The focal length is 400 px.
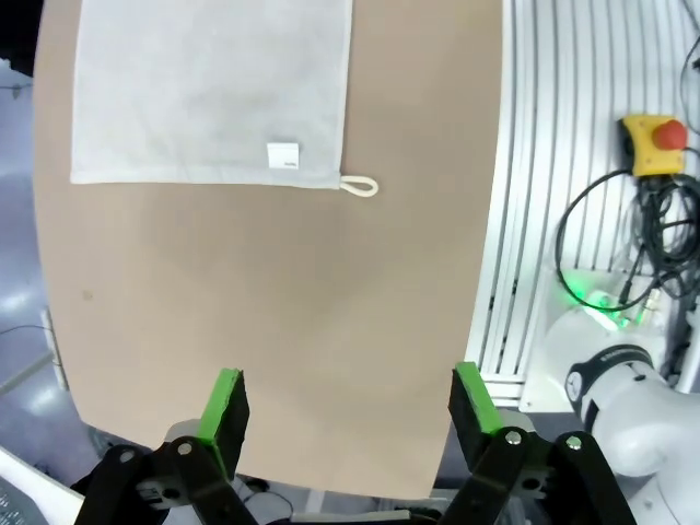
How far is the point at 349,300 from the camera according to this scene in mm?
417

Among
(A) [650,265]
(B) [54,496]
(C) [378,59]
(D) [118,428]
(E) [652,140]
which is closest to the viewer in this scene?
(C) [378,59]

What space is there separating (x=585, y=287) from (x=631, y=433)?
0.247m

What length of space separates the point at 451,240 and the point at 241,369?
0.288 metres

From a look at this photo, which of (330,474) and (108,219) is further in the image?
(330,474)

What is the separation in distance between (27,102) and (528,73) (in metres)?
2.048

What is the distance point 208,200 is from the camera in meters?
0.406

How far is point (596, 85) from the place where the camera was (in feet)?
1.409

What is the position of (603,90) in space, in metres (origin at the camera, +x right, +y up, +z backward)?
(0.350, 0.249, -0.429)

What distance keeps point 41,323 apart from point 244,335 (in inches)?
78.30

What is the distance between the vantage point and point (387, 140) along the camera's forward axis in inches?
14.35

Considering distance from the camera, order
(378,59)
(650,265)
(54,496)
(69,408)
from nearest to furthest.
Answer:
(378,59), (650,265), (54,496), (69,408)

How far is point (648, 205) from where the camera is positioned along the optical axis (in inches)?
17.09

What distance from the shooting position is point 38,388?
1854 millimetres

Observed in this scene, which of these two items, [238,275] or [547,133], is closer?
[238,275]

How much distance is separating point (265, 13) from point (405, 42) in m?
0.145

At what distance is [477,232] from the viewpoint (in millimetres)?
378

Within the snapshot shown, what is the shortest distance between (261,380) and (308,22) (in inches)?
15.89

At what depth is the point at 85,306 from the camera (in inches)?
18.77

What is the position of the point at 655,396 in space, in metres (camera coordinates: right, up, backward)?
(0.314, -0.129, -0.306)

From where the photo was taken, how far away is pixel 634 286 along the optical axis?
464 mm

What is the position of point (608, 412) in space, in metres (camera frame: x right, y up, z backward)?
(0.279, -0.153, -0.344)
